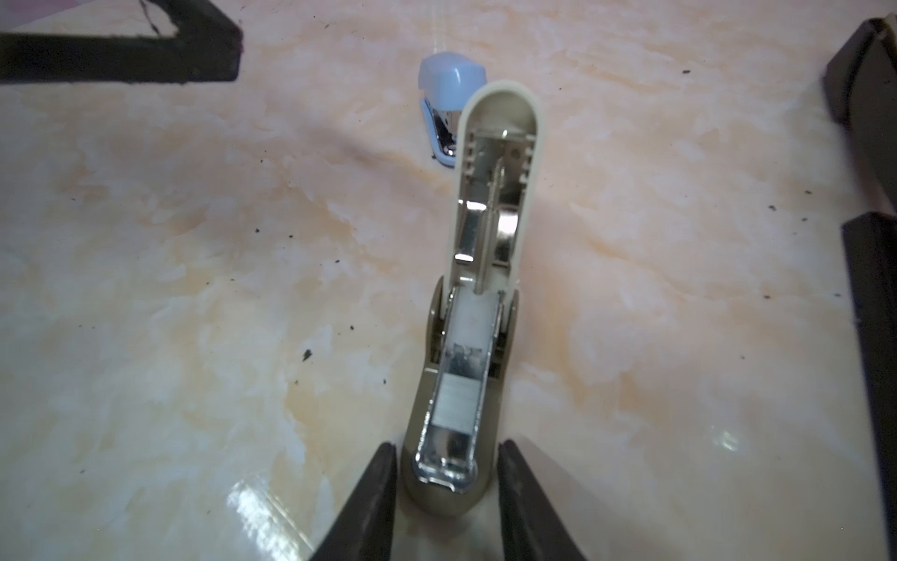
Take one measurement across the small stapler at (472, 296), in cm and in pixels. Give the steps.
Real span ≈ 11.0 cm
Endpoints: (439, 514), (505, 81)
Span in pixels = √((505 - 439)² + (514 - 81)²) = 438 px
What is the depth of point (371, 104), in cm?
19.9
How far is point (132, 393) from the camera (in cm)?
11.3
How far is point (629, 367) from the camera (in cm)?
11.2
